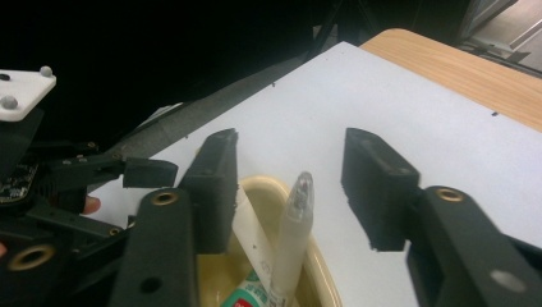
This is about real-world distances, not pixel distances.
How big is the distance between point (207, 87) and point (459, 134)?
115.2 centimetres

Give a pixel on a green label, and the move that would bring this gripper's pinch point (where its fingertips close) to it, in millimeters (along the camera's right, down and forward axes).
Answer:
[246, 294], offset (-22, 69, 35)

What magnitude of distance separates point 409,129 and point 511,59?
1514 millimetres

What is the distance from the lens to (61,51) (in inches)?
34.99

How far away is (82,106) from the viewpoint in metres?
1.032

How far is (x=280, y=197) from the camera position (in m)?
0.126

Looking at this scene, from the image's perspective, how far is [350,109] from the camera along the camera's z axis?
0.302m

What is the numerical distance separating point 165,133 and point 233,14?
24.32 inches

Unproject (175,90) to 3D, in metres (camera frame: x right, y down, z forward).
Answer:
(-0.411, -0.273, 1.201)

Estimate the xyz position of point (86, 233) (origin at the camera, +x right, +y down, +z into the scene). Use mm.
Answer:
(-94, 41, 141)

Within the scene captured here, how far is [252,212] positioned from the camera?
0.411ft

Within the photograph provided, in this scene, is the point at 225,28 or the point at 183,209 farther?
the point at 225,28

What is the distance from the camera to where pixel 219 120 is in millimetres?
326

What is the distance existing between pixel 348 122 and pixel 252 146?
103 mm

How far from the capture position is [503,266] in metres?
0.049

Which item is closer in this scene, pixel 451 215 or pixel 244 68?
pixel 451 215

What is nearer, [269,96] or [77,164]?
[77,164]

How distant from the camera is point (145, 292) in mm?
48
